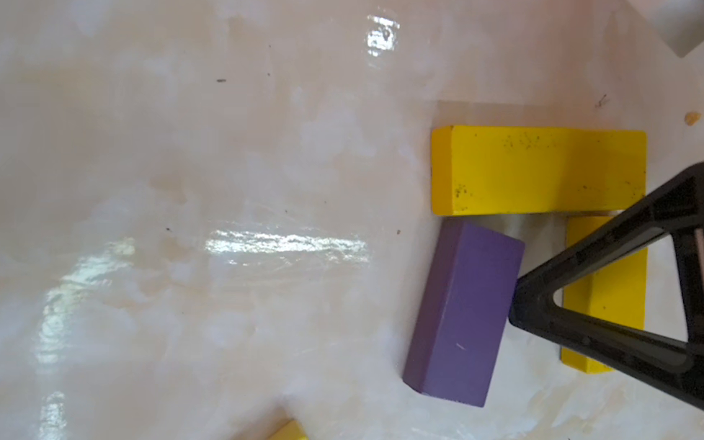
* **point (296, 117) depth (centimeters):** 16.7
* **point (65, 305) to point (18, 63) dist (centimeters):** 6.7
* **estimated depth of point (670, 421) (centimeters):** 23.2
* **point (65, 305) z distance from camera (centimeters):** 14.2
* **point (290, 34) depth from viewpoint (centimeters):** 16.6
* **lens-to-point (18, 63) distance (centimeters):** 13.8
